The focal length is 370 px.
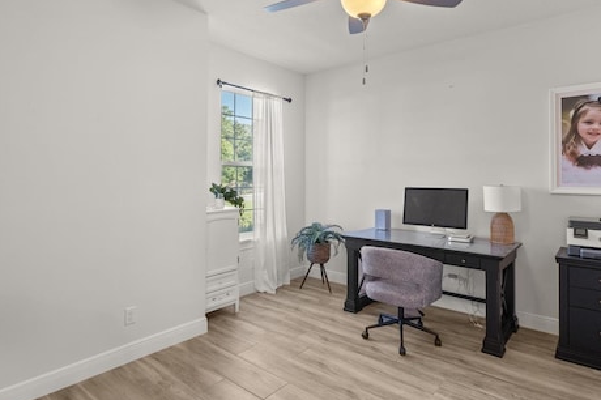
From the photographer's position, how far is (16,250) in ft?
7.43

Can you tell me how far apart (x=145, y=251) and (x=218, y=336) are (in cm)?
94

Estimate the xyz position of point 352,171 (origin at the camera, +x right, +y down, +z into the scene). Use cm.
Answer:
(64, -35, 451)

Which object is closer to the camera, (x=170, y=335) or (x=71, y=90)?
(x=71, y=90)

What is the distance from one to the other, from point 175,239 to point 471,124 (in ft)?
9.50

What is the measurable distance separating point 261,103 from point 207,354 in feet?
8.84

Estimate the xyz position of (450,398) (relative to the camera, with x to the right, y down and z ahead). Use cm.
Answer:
(90, 118, 229)

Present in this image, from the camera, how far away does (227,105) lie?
13.4ft

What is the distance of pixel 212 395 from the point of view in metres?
2.37

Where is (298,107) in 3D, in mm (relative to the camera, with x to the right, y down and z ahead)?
(-18, -1234, 4862)

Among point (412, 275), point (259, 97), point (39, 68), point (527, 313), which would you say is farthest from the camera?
point (259, 97)

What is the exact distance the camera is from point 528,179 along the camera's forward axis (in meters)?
3.19

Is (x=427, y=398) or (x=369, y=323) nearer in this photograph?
(x=427, y=398)

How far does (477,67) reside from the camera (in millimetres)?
3426

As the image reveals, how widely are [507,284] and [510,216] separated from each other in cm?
59

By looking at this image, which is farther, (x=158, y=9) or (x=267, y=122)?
(x=267, y=122)

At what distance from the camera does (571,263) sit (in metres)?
2.62

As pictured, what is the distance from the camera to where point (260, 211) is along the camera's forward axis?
439 cm

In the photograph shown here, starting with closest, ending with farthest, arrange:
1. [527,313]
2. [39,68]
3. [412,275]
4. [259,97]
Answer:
[39,68] < [412,275] < [527,313] < [259,97]

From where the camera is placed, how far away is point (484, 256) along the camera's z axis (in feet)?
9.23

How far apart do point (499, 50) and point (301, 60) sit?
213 cm

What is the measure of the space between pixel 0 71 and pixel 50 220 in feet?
2.94

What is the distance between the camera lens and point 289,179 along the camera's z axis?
4.81 m
